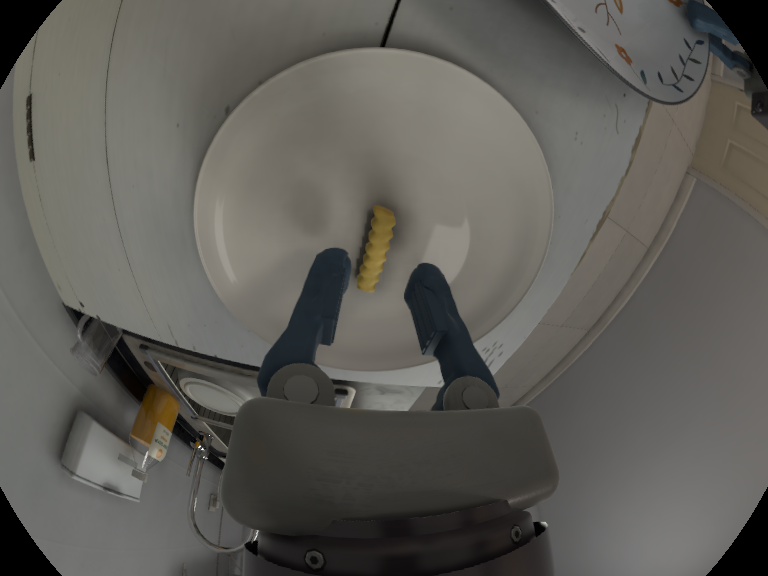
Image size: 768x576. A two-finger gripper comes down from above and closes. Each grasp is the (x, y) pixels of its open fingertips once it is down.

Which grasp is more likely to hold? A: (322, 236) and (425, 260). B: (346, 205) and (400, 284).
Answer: A

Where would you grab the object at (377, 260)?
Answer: [[353, 243], [397, 254]]

